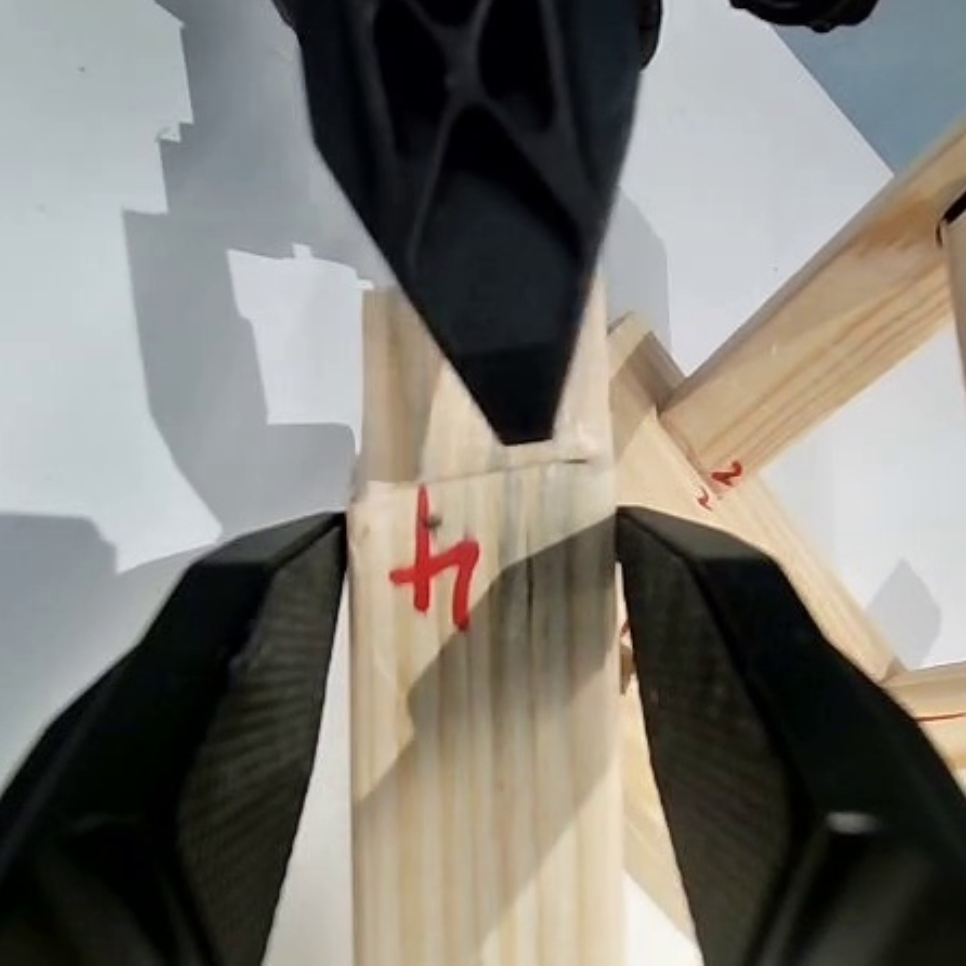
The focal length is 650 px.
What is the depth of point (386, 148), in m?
0.067
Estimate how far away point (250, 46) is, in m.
0.203
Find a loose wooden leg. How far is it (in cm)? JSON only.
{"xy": [484, 793], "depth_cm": 9.0}
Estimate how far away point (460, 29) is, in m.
0.062
